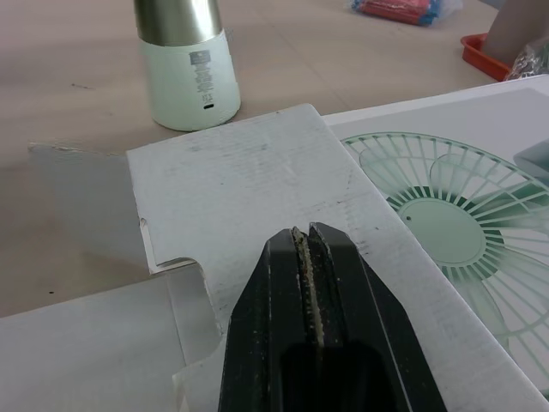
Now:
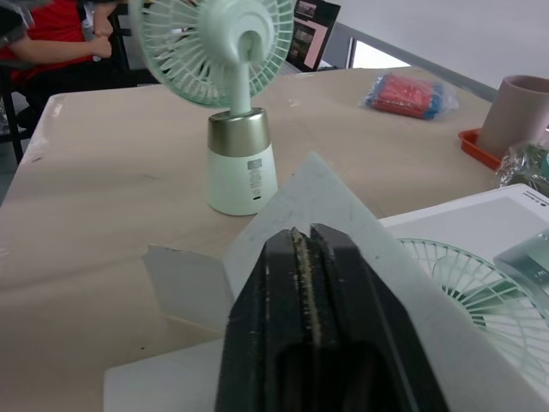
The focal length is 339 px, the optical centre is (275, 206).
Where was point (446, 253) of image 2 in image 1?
[449, 150]
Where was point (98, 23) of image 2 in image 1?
out of view
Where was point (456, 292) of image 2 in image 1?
[462, 199]
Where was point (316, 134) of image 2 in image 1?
[290, 40]
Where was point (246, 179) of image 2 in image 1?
[191, 79]
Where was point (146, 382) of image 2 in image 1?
[45, 331]
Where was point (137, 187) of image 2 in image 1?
[63, 99]
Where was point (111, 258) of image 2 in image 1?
[18, 181]
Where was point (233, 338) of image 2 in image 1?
on the gripper
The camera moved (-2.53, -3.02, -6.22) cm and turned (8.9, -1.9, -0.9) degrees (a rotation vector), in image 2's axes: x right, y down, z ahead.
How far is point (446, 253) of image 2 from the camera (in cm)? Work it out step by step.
In image 1: (449, 150)
Lens distortion: small
With the camera's turn undone = (449, 150) rotated by (-8.9, 1.9, 0.9) degrees = (462, 205)
Shift in y = 205 - 253 = -48 px
Pixels from centre = 205 - 206 = -1 px
Depth = (focal length * move down - pixels from centre * move ahead) / shift = (339 * (-3.02) - (-1) * (-6.22)) / (-48) = (-1023.78 - 6.22) / (-48) = -1030 / (-48) = 21.5 cm
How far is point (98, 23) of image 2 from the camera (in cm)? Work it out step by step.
In image 1: out of view, so can't triangulate
Depth by eye ≈ 129.6 cm
